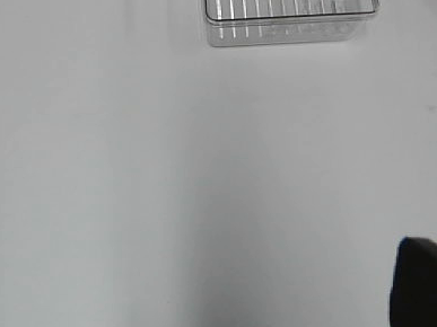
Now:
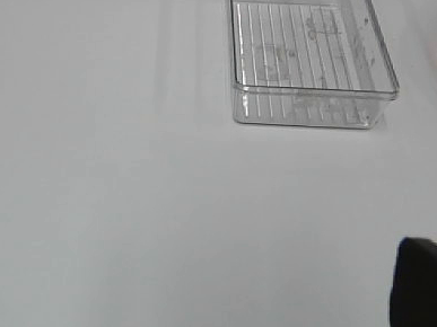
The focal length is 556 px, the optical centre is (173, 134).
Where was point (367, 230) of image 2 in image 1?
[341, 155]
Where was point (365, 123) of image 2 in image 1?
[345, 35]
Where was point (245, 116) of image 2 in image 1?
[220, 39]
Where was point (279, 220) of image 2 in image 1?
[257, 154]
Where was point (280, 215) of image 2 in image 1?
[258, 149]
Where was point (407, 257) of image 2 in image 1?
on the gripper
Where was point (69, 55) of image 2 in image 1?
out of view
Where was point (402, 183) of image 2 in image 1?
[379, 99]
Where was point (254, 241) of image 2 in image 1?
[234, 180]
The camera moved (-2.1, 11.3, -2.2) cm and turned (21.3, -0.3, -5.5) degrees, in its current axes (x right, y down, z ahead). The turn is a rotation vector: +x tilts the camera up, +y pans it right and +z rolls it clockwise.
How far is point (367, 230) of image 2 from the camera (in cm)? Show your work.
In image 1: (341, 155)
Lens distortion: small
Without the rotation = (341, 155) rotated by (-21.3, 0.3, 5.5) degrees = (347, 394)
Disparity in y = 394 - 230 = 164 px
Pixels from centre = 394 - 134 = 260 px
Depth = (focal length × move down - pixels from centre × move ahead) / disparity = (556 × 11.3 - 260 × (-2.2)) / 164 = (6282.8 - (-572)) / 164 = 6854.8 / 164 = 41.8 cm
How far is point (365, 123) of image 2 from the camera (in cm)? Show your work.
In image 1: (345, 35)
Lens distortion: small
Without the rotation = (345, 35) rotated by (-21.3, 0.3, 5.5) degrees = (349, 261)
Disparity in y = 261 - 123 = 138 px
Pixels from centre = 261 - 134 = 127 px
Depth = (focal length × move down - pixels from centre × move ahead) / disparity = (556 × 11.3 - 127 × (-2.2)) / 138 = (6282.8 - (-279.4)) / 138 = 6562.2 / 138 = 47.6 cm
